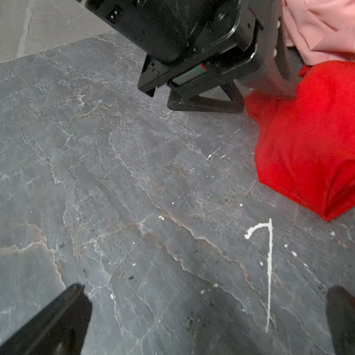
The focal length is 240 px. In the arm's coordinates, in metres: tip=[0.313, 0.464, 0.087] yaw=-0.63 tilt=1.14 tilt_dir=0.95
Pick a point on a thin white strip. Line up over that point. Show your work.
Thin white strip: pixel (269, 267)
Spot straight below the gripper: (205, 322)
Error right in the image ≈ 0.045 m
Error up in the image ≈ 0.030 m
Image right, in the arm's axes = (cos(yaw), sin(yaw)) = (cos(-0.63), sin(-0.63)) = (0.808, -0.589)
Image up, in the arm's axes = (-sin(yaw), cos(yaw)) = (0.589, 0.808)
Move = error right · image right + error up · image up = 0.045 · (0.808, -0.589) + 0.030 · (0.589, 0.808) = (0.054, -0.002) m
New position = tip + move = (0.313, 0.464) + (0.054, -0.002) = (0.367, 0.462) m
Length of the move = √(0.054² + (-0.002)²) = 0.054 m
Already lined up (within 0.02 m)? 0.054 ≥ 0.02, so no
